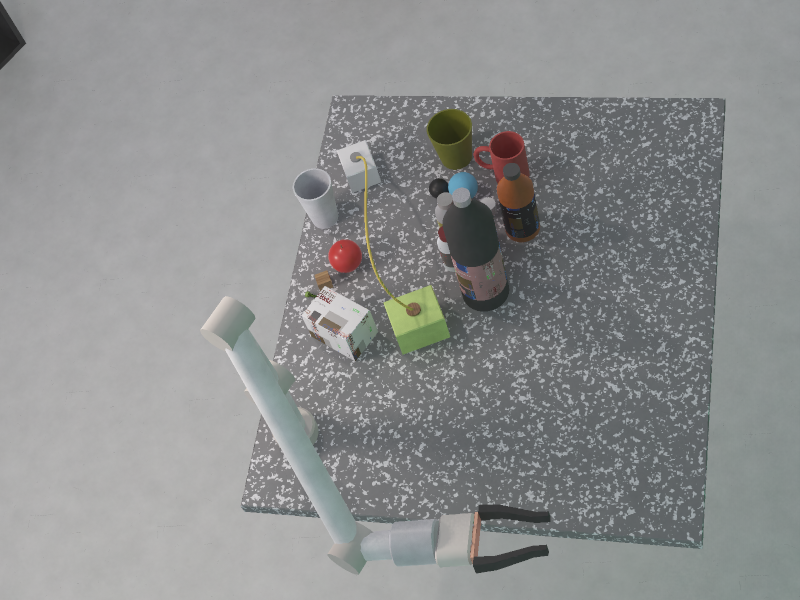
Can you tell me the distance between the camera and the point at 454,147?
2.654 meters

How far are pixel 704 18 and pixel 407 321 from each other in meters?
1.849

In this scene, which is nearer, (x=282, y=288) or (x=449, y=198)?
(x=449, y=198)

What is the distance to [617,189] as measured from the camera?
8.665ft

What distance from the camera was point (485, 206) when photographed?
7.801ft

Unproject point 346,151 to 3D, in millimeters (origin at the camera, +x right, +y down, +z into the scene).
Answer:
(-105, -291, 2736)

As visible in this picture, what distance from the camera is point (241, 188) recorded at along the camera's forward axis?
3914 millimetres

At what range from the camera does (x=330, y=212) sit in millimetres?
2679

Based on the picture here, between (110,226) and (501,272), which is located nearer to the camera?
(501,272)

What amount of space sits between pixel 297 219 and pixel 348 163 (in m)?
1.119

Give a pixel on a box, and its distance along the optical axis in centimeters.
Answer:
[340, 323], 250.7 centimeters

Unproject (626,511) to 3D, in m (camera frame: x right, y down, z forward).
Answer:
(0.375, 0.350, 2.313)

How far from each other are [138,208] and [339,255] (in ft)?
4.862

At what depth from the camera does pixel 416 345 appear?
2.530 metres

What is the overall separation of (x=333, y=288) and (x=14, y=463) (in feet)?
4.453

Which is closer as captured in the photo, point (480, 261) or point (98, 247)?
point (480, 261)

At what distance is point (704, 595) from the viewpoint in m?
3.093

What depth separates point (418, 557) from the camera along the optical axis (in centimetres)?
219.5
